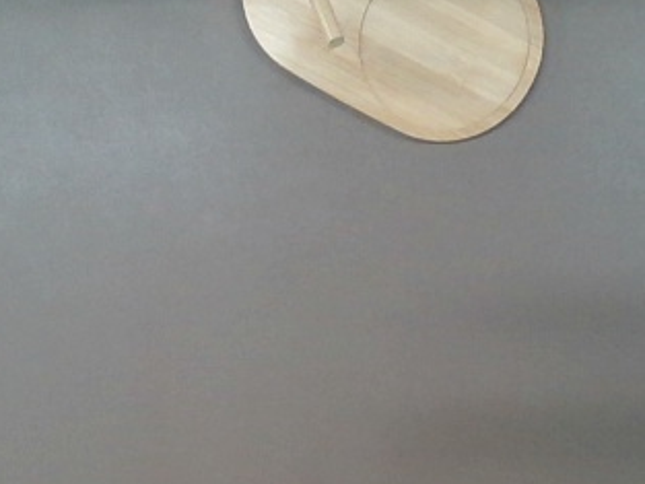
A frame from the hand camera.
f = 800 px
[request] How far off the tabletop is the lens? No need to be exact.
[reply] 60 centimeters.
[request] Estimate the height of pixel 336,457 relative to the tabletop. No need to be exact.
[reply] 0 centimeters.
